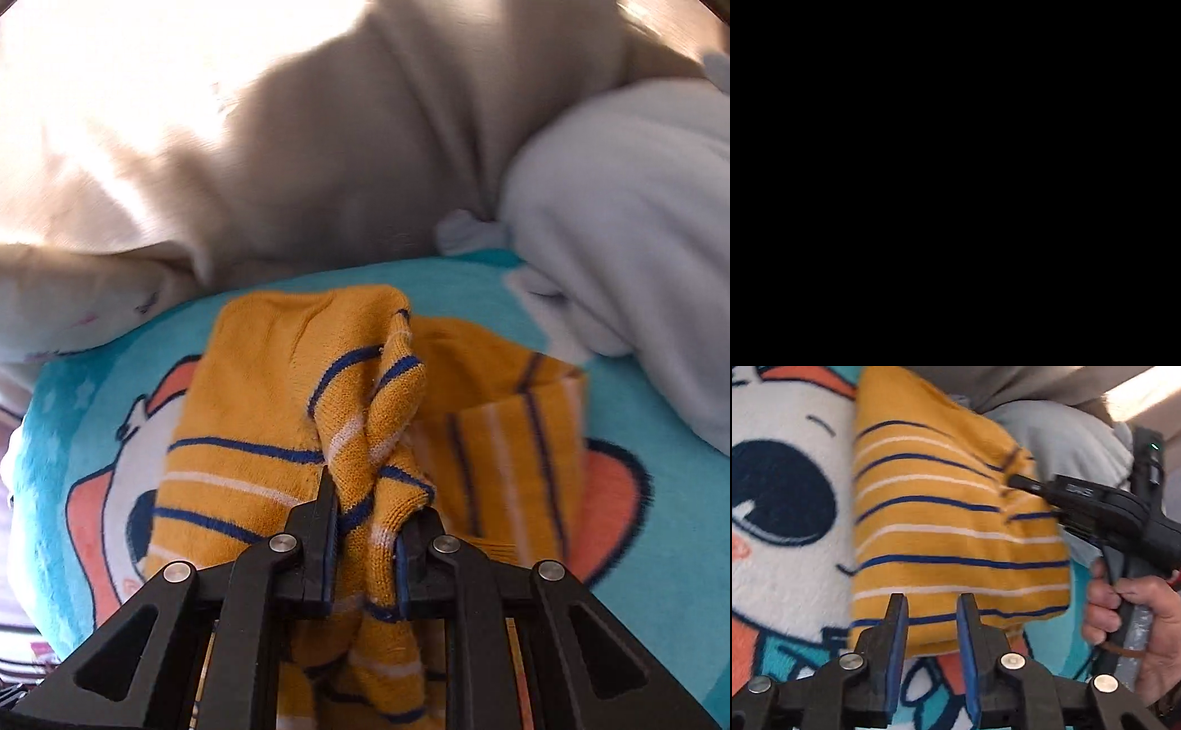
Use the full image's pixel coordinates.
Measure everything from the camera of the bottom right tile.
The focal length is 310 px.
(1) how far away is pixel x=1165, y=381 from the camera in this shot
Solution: around 40 cm
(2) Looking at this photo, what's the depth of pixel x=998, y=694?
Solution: around 7 cm
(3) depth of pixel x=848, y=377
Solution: around 29 cm
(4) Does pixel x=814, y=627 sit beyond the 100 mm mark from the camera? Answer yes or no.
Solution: yes
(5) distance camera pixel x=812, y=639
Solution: around 20 cm
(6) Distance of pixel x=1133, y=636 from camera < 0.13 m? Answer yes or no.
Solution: no
